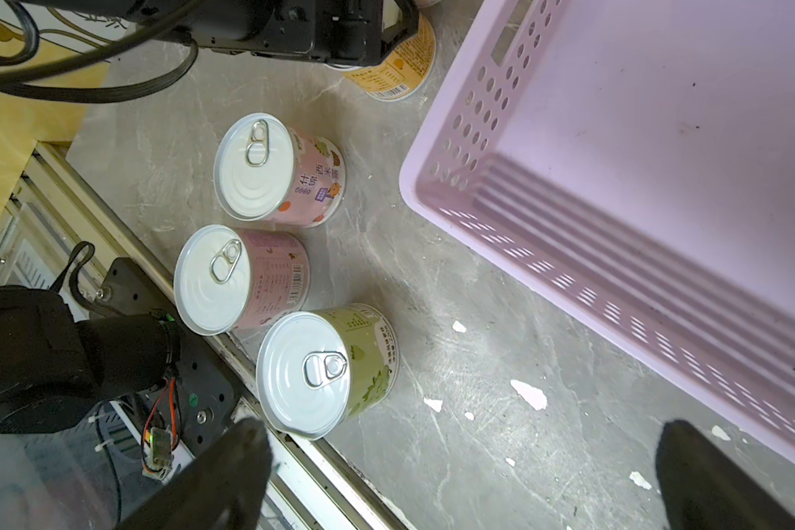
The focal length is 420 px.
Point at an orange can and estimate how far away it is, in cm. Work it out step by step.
Position in the image: (405, 69)
Endpoints: (365, 91), (435, 40)
Size in pixels = sqrt((435 - 365)^2 + (91 - 40)^2) = 87 px
True size ≈ 6.7 cm
Distance from the camera = focal length * true size / size in pixels = 420 * 6.7 / 87 = 32.3 cm
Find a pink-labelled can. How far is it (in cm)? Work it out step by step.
Position in the image: (297, 177)
Endpoints: (258, 221), (297, 133)
Size in pixels = sqrt((297 - 258)^2 + (221 - 133)^2) = 96 px
True size ≈ 6.6 cm
Distance from the camera = focal length * true size / size in pixels = 420 * 6.6 / 96 = 28.9 cm
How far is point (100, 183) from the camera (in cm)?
45.5
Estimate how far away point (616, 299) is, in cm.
26.6
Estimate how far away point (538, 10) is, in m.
0.266
